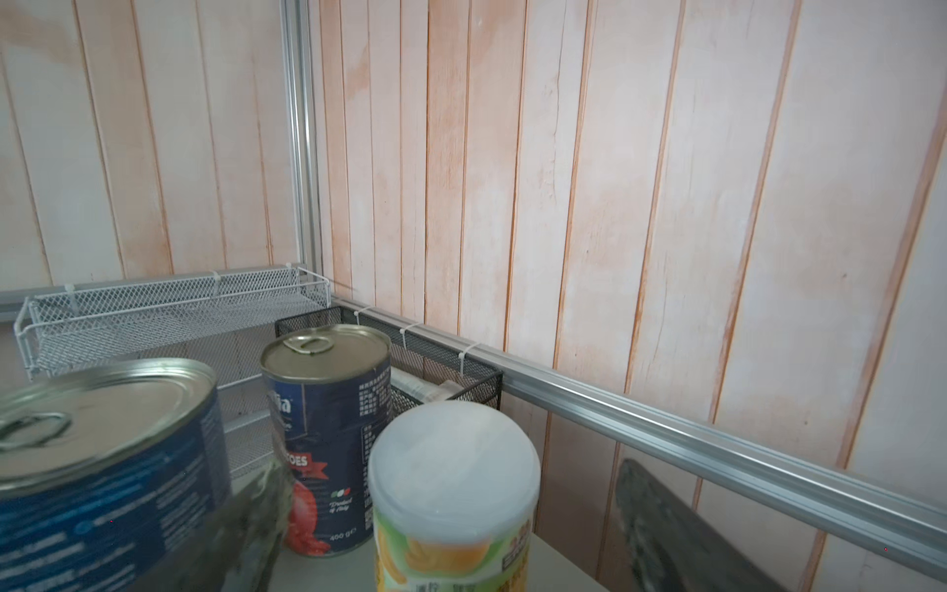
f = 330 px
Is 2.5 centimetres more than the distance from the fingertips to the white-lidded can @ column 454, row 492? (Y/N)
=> N
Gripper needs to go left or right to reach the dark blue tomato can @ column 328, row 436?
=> The answer is left.
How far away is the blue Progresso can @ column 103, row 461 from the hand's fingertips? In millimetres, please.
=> Roughly 108 millimetres.
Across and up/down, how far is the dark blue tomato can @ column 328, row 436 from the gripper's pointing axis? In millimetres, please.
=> Move the gripper 62 millimetres left and 55 millimetres down.
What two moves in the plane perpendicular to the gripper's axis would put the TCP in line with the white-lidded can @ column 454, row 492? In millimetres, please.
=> In the gripper frame, pointing the fingers straight at the white-lidded can @ column 454, row 492 calls for a shift of 3 millimetres right and 34 millimetres down.
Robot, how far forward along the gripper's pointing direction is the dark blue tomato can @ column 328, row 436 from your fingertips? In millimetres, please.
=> 61 millimetres more.
